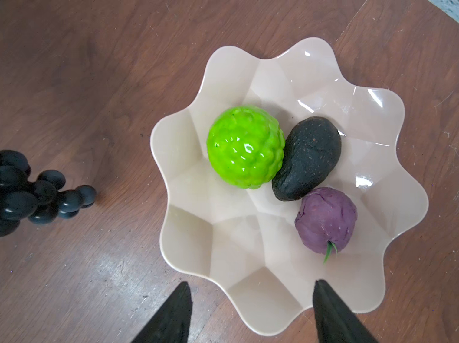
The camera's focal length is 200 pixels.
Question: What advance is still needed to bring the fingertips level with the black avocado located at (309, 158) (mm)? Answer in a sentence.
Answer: The approach depth from the fingertips to the black avocado located at (309, 158) is about 121 mm.

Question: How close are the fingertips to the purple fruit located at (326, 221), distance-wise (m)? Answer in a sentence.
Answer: The purple fruit located at (326, 221) sits 0.107 m from the gripper's fingertips.

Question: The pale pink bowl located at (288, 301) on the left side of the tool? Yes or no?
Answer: no

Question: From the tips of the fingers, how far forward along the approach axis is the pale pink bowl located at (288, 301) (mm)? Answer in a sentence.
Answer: The remaining forward travel before the fingers are even with the pale pink bowl located at (288, 301) is 55 mm.

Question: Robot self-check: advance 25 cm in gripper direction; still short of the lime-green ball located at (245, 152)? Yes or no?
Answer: no

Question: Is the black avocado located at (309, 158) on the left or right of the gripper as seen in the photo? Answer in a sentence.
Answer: With respect to the fingers, the black avocado located at (309, 158) is located on the right.

